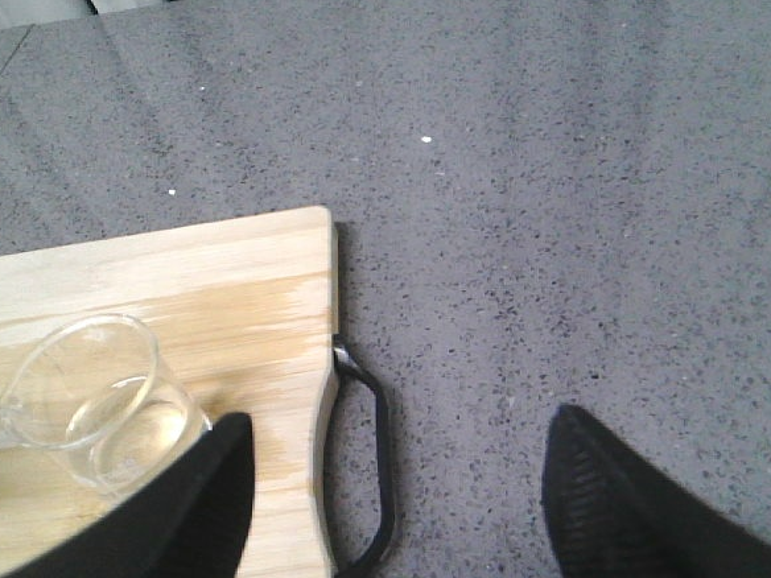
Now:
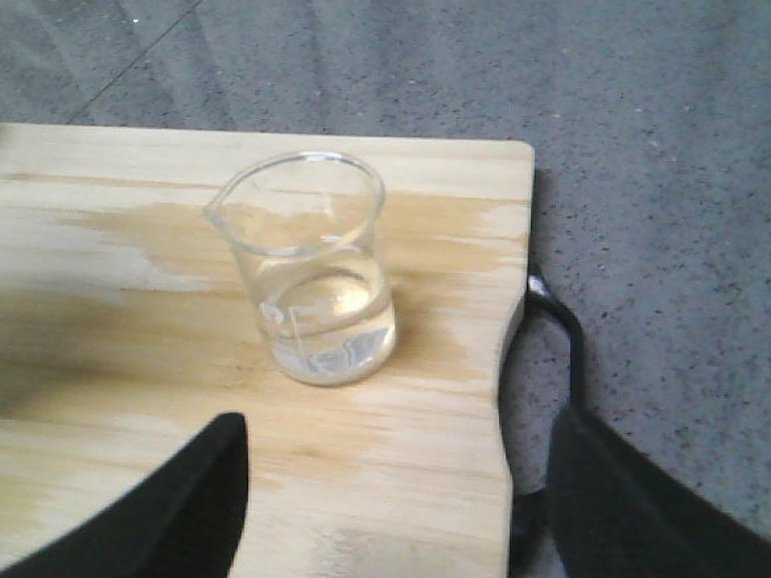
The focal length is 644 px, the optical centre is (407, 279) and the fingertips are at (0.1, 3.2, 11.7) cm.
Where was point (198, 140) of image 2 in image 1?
[8, 267]
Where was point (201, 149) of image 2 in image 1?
[13, 277]
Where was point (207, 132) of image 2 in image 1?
[17, 255]
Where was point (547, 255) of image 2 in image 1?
[356, 313]
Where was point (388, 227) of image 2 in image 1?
[202, 329]
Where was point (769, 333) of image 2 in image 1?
[540, 351]
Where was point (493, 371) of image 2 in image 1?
[308, 460]
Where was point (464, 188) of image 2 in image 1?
[270, 268]
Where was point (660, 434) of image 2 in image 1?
[458, 472]
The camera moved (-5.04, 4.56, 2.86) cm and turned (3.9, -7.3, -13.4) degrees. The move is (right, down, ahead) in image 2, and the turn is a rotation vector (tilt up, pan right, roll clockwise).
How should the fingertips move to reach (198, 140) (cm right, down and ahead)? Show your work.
Same point in image 1: (8, 267)
Lens distortion: small
Without the rotation = (8, 267) rotated by (-3.9, 7.3, 13.4) degrees = (122, 233)
Disparity in y = 233 - 140 = 93 px
Pixels from centre = 233 - 279 = -46 px
Depth = (focal length * move down - pixels from centre * move ahead) / disparity = (644 * 4.56 - (-46) * 2.86) / 93 = (2936.64 - (-131.56)) / 93 = 3068.2 / 93 = 33.0 cm
Right of the camera = (x - centre x) * depth / focal length = (198 - 407) * 33.0 / 644 = -10.7 cm
Down from the camera = (y - centre y) * depth / focal length = (140 - 279) * 33.0 / 644 = -7.1 cm
From the fingertips = (right, down, depth) - fingertips = (-10.7, -7.1, 33.0) - (0.1, 3.2, 11.7) = (-10.8, -10.3, 21.3) cm
Would closing now pinch that exact spot? no
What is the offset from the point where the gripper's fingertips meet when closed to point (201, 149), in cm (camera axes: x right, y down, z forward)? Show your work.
Same point in image 1: (13, 277)
Lens distortion: small
Without the rotation = (13, 277) rotated by (-3.9, 7.3, 13.4) degrees = (124, 243)
Disparity in y = 243 - 149 = 94 px
Pixels from centre = 243 - 279 = -36 px
Depth = (focal length * move down - pixels from centre * move ahead) / disparity = (644 * 4.56 - (-36) * 2.86) / 94 = (2936.64 - (-102.96)) / 94 = 3039.6 / 94 = 32.3 cm
Right of the camera = (x - centre x) * depth / focal length = (201 - 407) * 32.3 / 644 = -10.3 cm
Down from the camera = (y - centre y) * depth / focal length = (149 - 279) * 32.3 / 644 = -6.5 cm
From the fingertips = (right, down, depth) - fingertips = (-10.3, -6.5, 32.3) - (0.1, 3.2, 11.7) = (-10.4, -9.7, 20.6) cm
Would closing now pinch that exact spot? no
